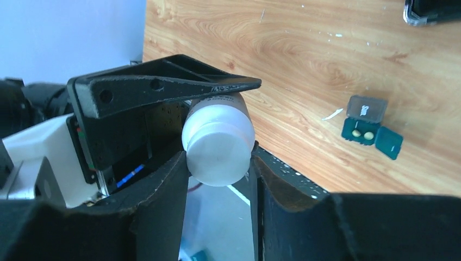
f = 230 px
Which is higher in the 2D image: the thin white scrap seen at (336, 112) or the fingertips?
the thin white scrap seen at (336, 112)

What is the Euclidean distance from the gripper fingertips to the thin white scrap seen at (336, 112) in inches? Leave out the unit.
9.5

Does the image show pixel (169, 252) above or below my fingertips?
below

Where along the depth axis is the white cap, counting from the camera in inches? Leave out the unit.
5.3

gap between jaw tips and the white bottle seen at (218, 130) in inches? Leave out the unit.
1.0

